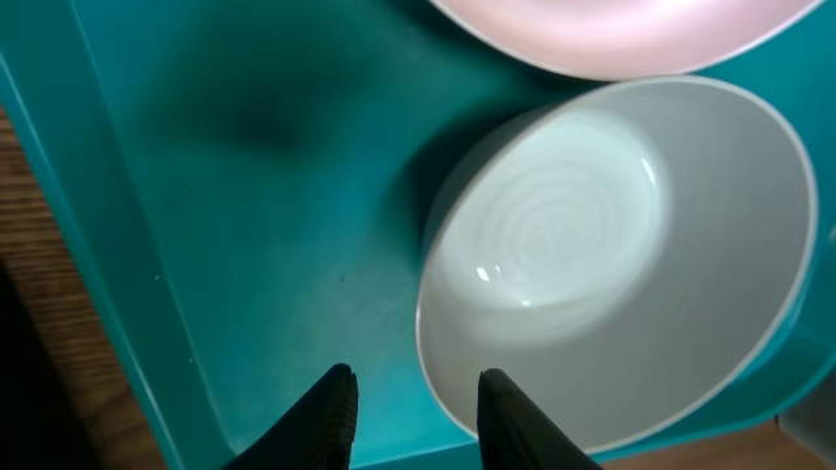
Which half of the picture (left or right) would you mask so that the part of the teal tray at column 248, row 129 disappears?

left

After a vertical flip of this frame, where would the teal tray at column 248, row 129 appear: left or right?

left

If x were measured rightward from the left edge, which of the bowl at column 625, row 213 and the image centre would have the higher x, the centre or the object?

the object

